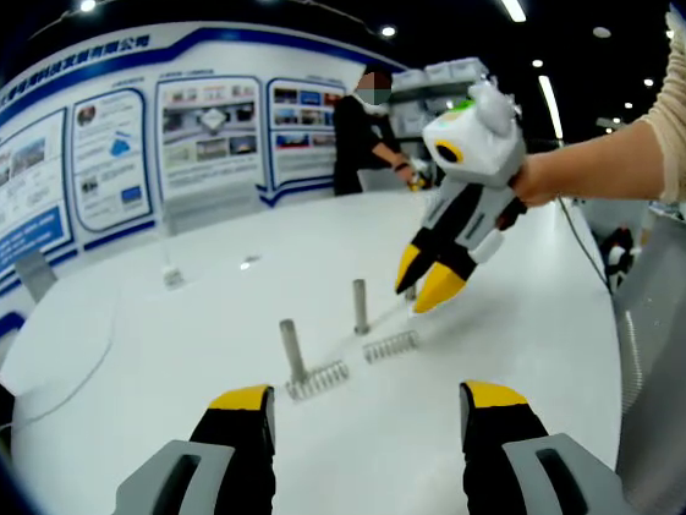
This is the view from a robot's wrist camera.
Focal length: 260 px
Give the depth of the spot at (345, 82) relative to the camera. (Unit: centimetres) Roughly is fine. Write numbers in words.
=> two hundred forty-nine centimetres
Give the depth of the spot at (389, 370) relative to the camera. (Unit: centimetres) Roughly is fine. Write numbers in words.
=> twenty centimetres
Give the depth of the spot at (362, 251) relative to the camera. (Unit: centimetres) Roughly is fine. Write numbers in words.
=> fifty centimetres
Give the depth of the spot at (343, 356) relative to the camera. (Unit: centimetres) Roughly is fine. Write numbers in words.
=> twenty-three centimetres
